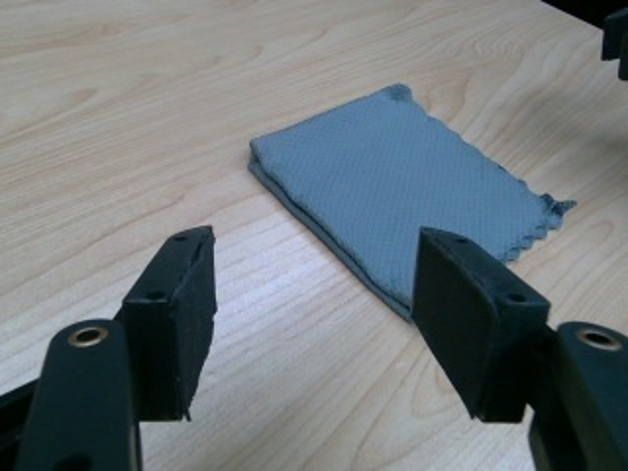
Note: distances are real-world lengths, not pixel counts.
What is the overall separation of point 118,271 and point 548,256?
198 millimetres

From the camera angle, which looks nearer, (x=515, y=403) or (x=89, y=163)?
(x=515, y=403)

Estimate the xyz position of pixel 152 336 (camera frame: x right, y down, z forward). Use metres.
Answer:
(-0.027, 0.017, 0.068)

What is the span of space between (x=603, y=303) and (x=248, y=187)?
0.563ft

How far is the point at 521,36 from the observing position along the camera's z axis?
392mm

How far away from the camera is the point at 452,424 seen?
0.499 feet

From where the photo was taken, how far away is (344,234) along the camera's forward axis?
0.191 metres

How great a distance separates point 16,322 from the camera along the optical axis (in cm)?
13.8

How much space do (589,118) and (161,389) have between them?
348mm

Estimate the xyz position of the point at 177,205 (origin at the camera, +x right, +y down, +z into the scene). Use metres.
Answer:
(-0.061, -0.014, 0.187)

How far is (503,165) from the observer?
0.259m

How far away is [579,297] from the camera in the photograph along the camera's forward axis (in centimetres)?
20.4

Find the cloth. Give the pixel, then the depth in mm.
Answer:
[407,197], 219 mm

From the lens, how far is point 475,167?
0.246m

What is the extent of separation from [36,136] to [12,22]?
11.7 centimetres

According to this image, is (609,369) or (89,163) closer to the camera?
(609,369)

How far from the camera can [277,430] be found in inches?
5.40
